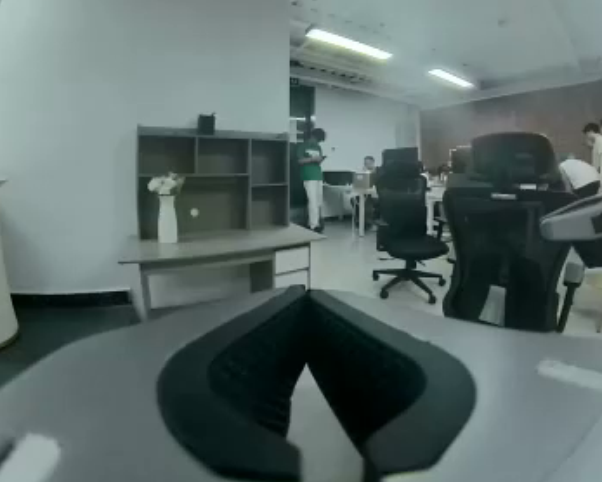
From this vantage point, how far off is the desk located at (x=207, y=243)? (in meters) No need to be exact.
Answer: 1.30 m
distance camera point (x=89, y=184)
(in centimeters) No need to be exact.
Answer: 120 cm
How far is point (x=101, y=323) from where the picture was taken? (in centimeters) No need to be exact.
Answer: 125 cm
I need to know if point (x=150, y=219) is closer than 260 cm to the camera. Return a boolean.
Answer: true
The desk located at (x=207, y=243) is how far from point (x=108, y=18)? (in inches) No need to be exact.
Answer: 57 in
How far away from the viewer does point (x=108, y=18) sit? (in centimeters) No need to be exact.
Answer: 93 cm
